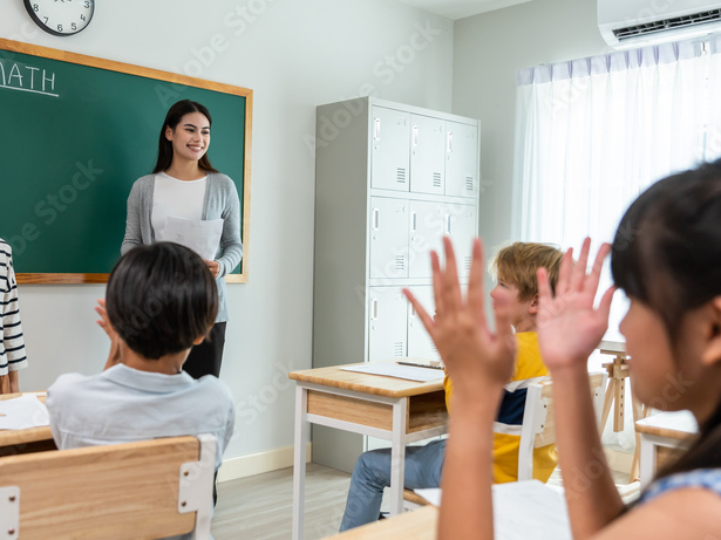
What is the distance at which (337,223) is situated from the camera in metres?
4.30

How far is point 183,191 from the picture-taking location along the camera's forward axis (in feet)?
11.2

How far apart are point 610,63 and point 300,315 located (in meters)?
2.34

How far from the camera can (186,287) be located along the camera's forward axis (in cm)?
144

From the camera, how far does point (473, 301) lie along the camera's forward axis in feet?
2.37

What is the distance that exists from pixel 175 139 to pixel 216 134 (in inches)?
19.7

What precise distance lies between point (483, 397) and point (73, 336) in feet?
9.58

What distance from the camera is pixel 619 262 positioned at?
2.43ft

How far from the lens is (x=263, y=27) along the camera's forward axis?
4069 millimetres

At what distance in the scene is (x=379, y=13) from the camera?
4.76 metres

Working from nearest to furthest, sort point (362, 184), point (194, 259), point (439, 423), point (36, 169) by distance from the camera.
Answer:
point (194, 259) < point (439, 423) < point (36, 169) < point (362, 184)

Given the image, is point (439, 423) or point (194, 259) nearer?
point (194, 259)

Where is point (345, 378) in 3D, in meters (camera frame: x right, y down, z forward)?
(-0.06, 0.38, 2.59)

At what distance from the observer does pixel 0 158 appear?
2991 mm

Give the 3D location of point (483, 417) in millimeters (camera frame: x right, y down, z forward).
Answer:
(117, 142, 728)

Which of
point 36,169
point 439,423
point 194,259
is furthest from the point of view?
point 36,169

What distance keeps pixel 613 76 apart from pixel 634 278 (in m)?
4.14

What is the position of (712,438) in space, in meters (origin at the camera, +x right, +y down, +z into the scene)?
(0.31, 0.15, 0.69)

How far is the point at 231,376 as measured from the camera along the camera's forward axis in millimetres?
3956

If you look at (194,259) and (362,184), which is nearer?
(194,259)

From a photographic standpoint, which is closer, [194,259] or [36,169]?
[194,259]

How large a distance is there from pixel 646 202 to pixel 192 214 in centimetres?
290

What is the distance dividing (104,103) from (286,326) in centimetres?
162
